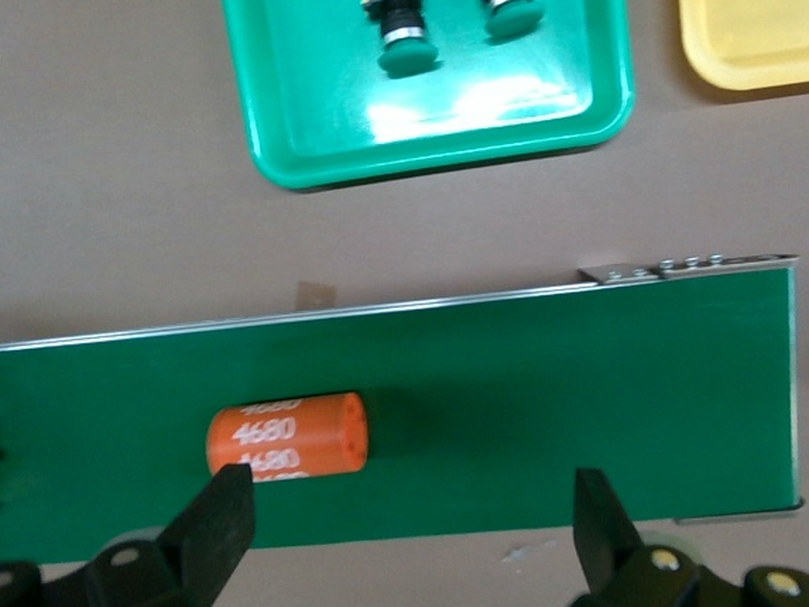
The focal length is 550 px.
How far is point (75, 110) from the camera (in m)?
0.39
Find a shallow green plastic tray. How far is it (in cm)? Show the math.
Pixel: (328, 119)
Edge pixels: (236, 67), (627, 31)
Size in pixels = √((627 - 236)² + (67 - 31)²) = 393 px
Real size ≈ 25.1 cm
Distance from the camera = focal length × real size / size in pixels = 550 × 25.1 / 393 = 35.1 cm
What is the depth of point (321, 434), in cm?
30.1
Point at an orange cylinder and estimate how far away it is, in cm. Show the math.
Pixel: (315, 435)
Edge pixels: (206, 448), (367, 430)
Size in pixels = √((367 - 206)² + (448 - 430)²) = 162 px
Real size ≈ 9.2 cm
Distance from the camera = focal length × real size / size in pixels = 550 × 9.2 / 162 = 31.2 cm
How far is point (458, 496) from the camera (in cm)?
34.1
